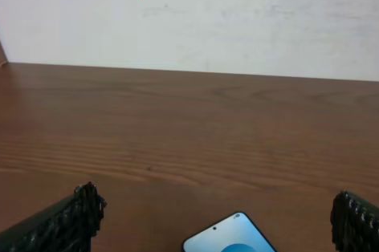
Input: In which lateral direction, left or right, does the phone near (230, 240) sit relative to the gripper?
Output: right
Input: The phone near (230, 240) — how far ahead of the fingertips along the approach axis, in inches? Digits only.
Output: 3.9
